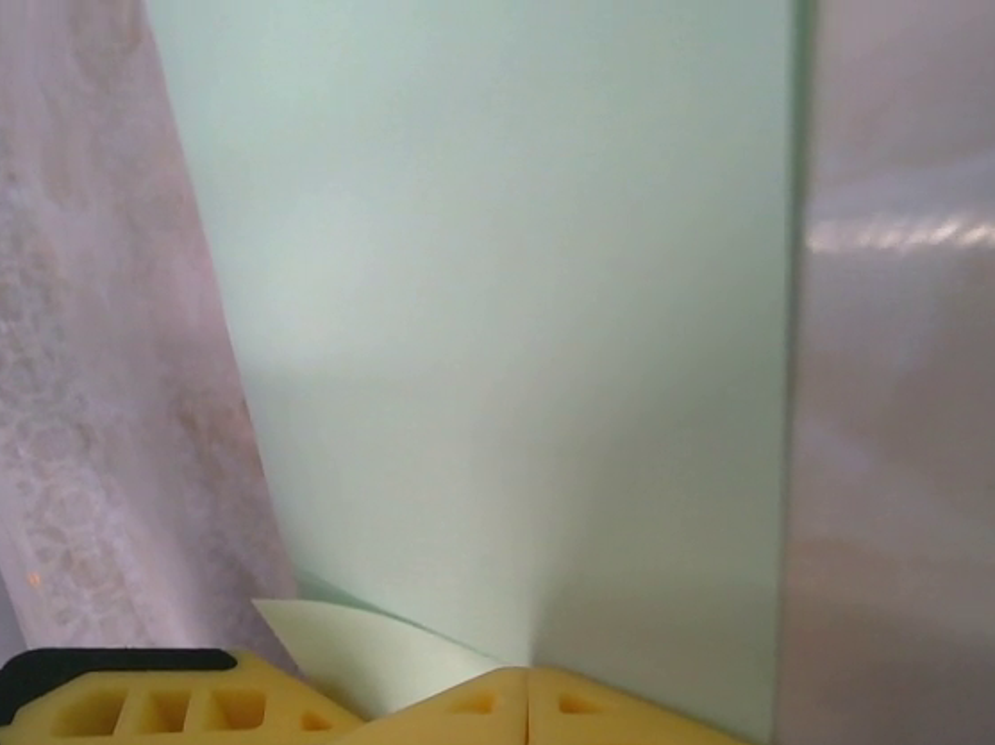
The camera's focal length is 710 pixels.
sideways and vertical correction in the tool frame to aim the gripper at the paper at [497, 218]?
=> 4mm left, 60mm up
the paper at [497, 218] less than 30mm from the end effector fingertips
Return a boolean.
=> false
